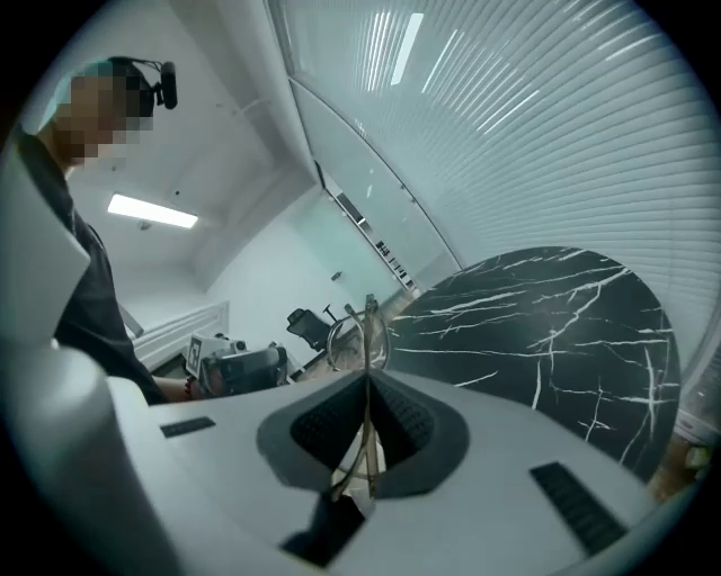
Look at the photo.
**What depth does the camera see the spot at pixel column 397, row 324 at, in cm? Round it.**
Approximately 67cm.

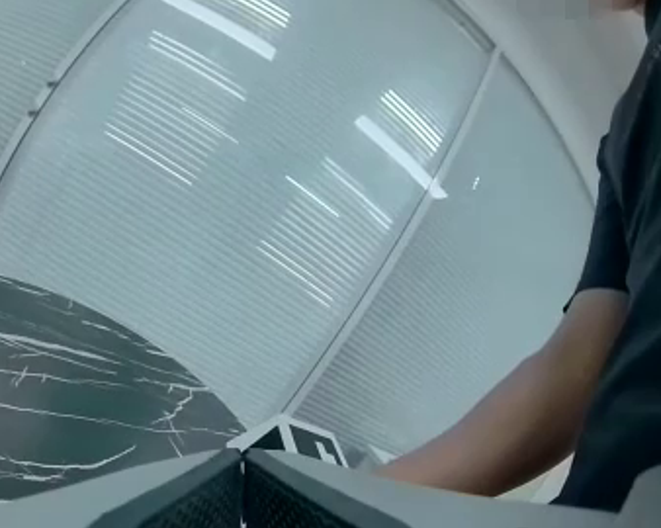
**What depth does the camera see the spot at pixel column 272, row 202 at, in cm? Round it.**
Approximately 80cm.

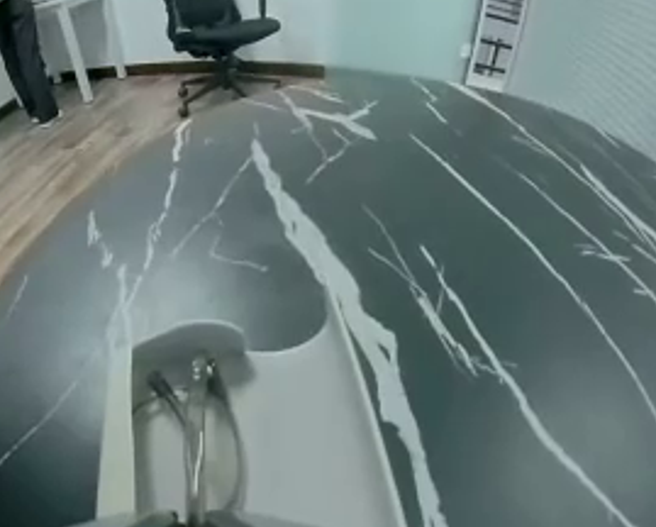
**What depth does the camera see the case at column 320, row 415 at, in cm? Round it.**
Approximately 14cm.

